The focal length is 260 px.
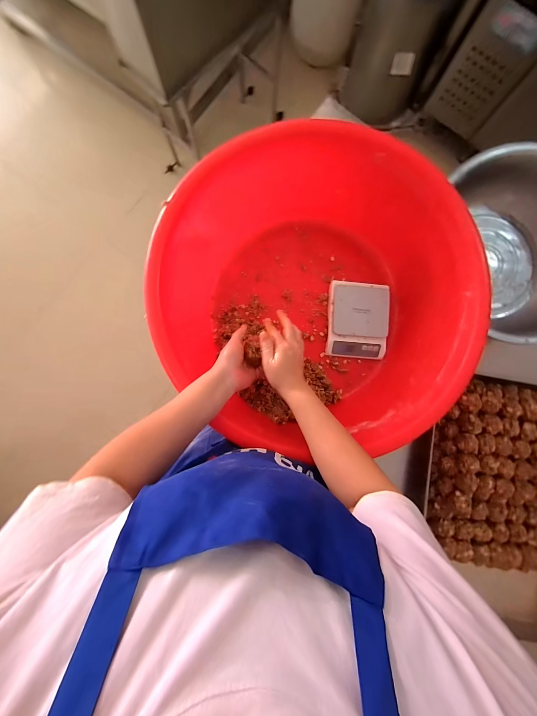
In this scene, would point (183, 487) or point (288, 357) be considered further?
point (288, 357)

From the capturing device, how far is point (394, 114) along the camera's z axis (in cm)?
163.6

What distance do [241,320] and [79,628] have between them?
555mm

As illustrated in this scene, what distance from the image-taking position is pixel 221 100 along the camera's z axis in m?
1.574

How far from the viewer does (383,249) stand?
64.1 cm

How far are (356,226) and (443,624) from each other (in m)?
0.704

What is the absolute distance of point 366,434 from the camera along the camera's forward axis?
1.636 feet

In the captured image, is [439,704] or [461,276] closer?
[439,704]

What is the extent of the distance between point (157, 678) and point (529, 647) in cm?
125.5

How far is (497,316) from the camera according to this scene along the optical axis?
686mm

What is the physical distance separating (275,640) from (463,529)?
26.32 inches

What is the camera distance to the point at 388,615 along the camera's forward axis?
0.606ft

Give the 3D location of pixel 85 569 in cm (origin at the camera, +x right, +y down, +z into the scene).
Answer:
(-13.7, 15.9, 19.5)

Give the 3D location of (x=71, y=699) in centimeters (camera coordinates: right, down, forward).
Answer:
(-10.4, 18.0, 13.7)

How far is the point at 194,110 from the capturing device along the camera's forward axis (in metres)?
1.514

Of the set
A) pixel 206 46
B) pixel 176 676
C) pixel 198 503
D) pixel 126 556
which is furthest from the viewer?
pixel 206 46

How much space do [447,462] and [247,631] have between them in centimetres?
62.7

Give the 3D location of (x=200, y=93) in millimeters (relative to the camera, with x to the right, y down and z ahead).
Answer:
(-386, -1510, 1480)

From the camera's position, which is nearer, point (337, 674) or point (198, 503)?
point (337, 674)

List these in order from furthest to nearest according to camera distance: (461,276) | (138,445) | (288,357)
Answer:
(461,276), (288,357), (138,445)

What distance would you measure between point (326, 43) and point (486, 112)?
3.551 ft

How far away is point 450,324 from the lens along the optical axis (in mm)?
534

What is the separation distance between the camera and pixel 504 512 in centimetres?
60.8
